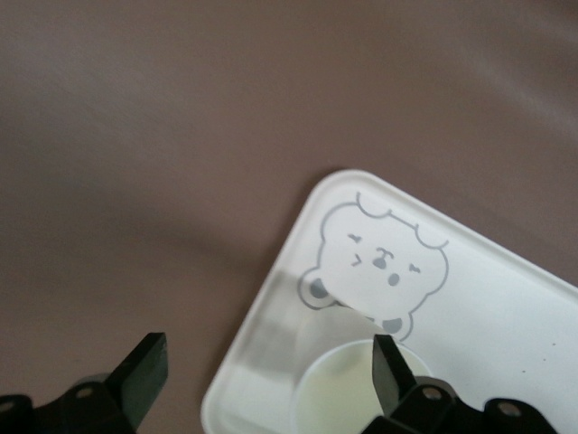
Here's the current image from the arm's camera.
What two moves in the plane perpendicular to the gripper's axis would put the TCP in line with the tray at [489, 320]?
Right by 16.1 centimetres and down by 2.3 centimetres.
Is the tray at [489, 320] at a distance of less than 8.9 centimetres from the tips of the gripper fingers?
No.
